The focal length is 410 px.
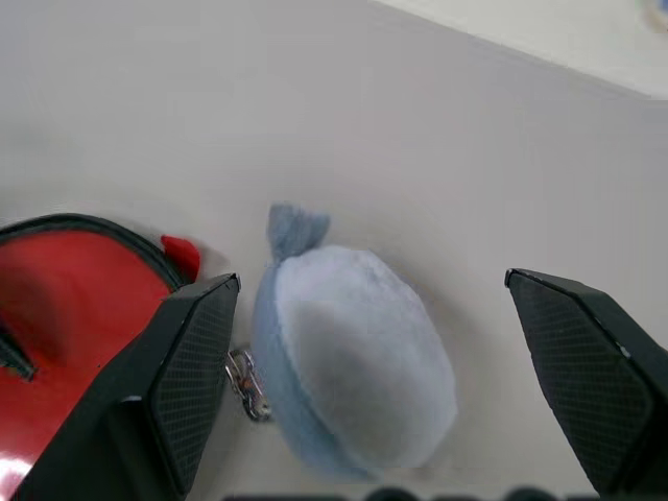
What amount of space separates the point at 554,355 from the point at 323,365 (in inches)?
2.76

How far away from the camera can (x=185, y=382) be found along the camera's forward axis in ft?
0.229

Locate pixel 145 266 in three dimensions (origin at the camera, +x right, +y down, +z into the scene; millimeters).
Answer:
(-85, 8, 190)

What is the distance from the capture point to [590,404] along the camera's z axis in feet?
0.236

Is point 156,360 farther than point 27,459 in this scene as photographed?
No

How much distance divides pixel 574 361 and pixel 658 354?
0.046ft

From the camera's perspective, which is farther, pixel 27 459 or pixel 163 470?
pixel 27 459

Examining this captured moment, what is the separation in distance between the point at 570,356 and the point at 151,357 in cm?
7.6

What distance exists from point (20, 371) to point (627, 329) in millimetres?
208

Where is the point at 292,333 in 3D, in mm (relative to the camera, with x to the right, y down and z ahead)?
(-12, 27, 136)

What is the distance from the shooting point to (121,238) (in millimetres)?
193

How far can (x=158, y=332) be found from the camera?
7.0 cm

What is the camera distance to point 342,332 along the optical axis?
0.139 metres

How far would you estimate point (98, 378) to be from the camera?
6.2 cm

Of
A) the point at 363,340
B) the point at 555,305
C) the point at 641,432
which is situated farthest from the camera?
the point at 363,340

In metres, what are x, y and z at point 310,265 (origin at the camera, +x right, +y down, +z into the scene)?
(-0.007, 0.006, 0.156)

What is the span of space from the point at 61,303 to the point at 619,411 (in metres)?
0.205

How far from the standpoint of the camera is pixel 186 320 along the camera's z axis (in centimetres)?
7.3

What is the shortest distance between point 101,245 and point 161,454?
15.7cm

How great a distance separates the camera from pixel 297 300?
14.4 centimetres

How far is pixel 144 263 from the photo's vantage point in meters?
0.190

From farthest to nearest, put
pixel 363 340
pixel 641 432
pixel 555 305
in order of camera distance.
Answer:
pixel 363 340 → pixel 555 305 → pixel 641 432

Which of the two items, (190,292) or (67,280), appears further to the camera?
(67,280)
